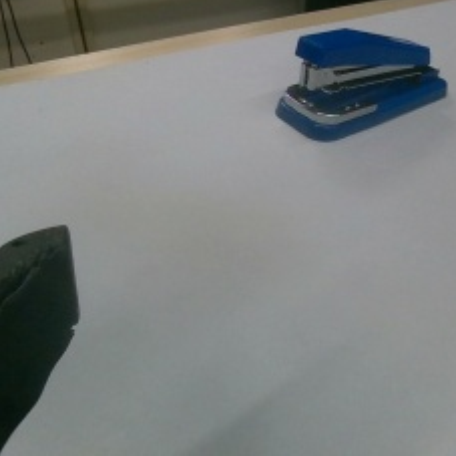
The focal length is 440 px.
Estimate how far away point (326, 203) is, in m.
0.238
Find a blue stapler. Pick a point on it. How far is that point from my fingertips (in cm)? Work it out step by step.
Where the fingertips would meet: at (268, 244), depth ≈ 11.4 cm
Blue stapler: at (368, 79), depth ≈ 30.0 cm
Ahead = object depth − fingertip depth = 30.0 − 11.4 = 18.6 cm
Right of the fingertips ≈ 8.5 cm
Down from the fingertips ≈ -10.1 cm
Total distance = √(ahead² + right² + down²) = √(18.6² + 8.5² + (-10.1)²) = 22.8 cm
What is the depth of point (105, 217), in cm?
23.0
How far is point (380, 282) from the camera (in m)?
0.196
